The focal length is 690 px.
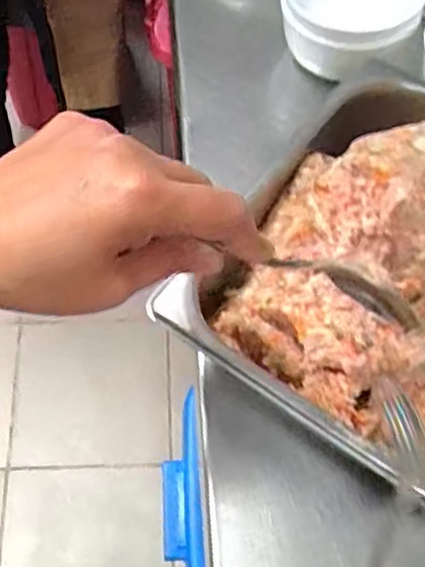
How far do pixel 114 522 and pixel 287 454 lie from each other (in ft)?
2.91

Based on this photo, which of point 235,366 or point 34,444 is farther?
point 34,444

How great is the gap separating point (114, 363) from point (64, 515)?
30.3 centimetres

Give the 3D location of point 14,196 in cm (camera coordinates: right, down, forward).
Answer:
(-7.7, -3.4, 26.4)

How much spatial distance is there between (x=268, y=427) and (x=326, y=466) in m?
0.04

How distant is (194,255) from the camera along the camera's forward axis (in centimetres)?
30.1

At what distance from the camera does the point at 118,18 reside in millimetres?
1043

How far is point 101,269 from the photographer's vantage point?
266 millimetres

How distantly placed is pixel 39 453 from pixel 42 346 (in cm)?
21.6

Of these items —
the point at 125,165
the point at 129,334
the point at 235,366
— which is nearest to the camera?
the point at 125,165

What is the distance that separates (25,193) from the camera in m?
0.26

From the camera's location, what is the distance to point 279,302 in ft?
1.43

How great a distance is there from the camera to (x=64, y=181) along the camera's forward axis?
262 millimetres

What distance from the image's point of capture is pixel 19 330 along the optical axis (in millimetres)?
1389

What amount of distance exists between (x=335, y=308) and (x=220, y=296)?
0.08m

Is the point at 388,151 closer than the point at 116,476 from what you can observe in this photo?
Yes

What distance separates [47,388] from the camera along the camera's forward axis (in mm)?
1345

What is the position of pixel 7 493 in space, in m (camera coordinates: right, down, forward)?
(-0.387, 0.396, 1.259)

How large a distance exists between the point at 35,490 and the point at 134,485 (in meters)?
0.19

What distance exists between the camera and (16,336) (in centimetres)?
138.6

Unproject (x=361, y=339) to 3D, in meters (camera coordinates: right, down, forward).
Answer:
(0.084, 0.032, 0.395)

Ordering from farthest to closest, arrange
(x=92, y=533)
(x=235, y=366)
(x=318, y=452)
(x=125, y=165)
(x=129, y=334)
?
(x=129, y=334) > (x=92, y=533) > (x=318, y=452) > (x=235, y=366) > (x=125, y=165)

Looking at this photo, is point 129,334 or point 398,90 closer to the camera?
point 398,90
